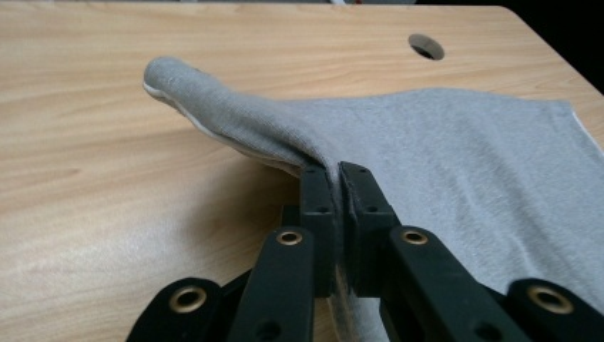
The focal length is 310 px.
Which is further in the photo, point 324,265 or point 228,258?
point 228,258

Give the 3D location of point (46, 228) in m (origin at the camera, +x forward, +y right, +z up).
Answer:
(0.175, -0.146, -0.033)

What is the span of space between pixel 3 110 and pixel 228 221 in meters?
0.17

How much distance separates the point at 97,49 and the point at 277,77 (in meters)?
0.15

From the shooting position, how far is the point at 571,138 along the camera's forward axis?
1.105 ft

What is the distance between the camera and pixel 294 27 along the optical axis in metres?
0.33

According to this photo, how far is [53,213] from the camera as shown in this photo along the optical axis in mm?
180

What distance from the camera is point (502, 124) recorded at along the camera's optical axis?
31.8 cm

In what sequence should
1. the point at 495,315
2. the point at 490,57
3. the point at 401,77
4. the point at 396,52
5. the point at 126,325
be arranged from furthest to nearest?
the point at 490,57 > the point at 396,52 > the point at 401,77 > the point at 126,325 > the point at 495,315

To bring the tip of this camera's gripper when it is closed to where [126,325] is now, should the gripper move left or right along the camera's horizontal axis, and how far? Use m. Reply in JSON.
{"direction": "left", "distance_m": 0.102}

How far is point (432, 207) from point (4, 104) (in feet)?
1.03

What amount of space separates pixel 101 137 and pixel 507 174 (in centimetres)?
33.0

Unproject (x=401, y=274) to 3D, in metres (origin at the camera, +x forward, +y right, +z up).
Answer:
(0.065, 0.021, -0.022)

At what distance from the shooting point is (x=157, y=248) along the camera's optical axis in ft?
0.60

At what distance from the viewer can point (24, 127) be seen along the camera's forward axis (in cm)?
20.3

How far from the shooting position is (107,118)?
0.725ft

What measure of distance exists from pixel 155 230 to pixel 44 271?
57mm

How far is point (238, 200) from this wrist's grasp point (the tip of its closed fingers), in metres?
0.11

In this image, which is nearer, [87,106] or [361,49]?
[87,106]

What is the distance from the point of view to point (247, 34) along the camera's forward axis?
309mm

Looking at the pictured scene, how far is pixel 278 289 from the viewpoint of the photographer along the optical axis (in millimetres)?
56

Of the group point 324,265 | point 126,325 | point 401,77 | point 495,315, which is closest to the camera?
point 495,315

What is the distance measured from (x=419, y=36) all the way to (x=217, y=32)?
0.836 ft

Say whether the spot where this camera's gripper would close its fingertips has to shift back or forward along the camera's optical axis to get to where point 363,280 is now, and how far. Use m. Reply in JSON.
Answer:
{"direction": "back", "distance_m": 0.032}

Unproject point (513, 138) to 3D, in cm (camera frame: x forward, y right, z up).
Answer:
(31.0, 21.3, 3.3)

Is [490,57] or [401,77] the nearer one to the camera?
[401,77]

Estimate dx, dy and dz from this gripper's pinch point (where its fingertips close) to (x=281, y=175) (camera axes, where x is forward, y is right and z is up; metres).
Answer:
(0.118, -0.025, 0.004)
